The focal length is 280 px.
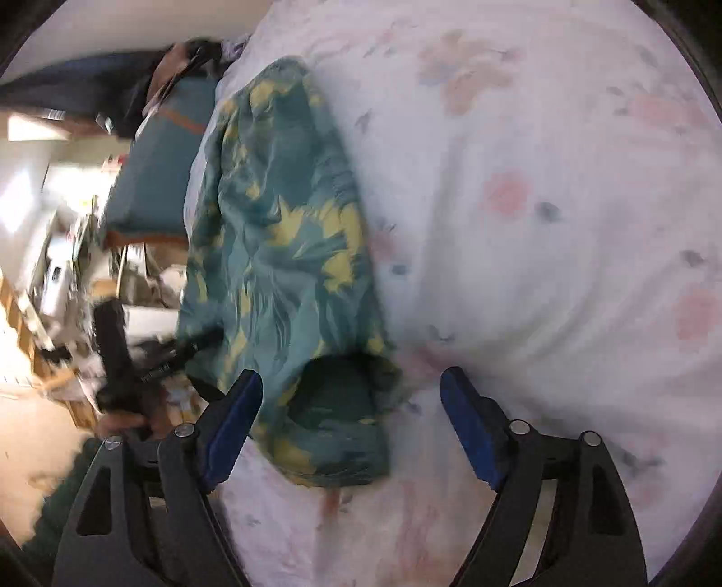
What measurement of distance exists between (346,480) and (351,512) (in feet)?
0.11

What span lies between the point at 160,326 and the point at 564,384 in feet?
8.24

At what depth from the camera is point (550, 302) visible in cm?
7.7

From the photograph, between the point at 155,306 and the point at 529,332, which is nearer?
the point at 529,332

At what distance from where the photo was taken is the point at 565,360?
0.07 metres

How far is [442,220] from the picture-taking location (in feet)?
0.37

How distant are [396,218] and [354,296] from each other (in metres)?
0.04

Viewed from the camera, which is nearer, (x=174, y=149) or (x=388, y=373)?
(x=388, y=373)

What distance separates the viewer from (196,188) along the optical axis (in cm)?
47.4

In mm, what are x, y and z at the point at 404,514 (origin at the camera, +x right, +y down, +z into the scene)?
(26, 106, 106)

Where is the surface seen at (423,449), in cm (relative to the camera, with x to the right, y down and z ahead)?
(3.2, 6.6, 10.8)

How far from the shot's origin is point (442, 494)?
9.6 cm

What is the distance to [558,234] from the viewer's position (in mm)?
75

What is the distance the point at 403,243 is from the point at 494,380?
0.07m

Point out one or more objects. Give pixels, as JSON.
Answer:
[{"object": "pants", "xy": [289, 253]}]

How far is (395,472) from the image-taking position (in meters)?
0.12

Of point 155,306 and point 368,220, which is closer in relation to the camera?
point 368,220

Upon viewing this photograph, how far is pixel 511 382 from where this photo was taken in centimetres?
8.5
